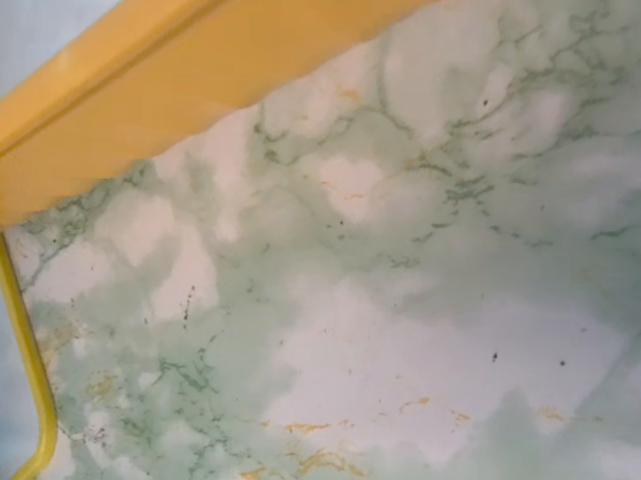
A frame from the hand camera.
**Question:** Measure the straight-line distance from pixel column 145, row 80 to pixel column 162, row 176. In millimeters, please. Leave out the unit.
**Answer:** 82

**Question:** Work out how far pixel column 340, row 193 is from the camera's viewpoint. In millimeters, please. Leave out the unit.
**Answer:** 187

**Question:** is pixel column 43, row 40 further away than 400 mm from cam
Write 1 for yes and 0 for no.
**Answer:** 0

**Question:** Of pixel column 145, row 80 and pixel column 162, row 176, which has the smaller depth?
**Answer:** pixel column 145, row 80

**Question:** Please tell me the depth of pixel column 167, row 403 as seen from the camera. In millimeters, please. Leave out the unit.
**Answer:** 225

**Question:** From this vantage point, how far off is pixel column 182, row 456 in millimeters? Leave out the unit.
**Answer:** 218

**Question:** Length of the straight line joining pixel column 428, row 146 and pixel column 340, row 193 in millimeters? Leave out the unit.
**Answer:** 29

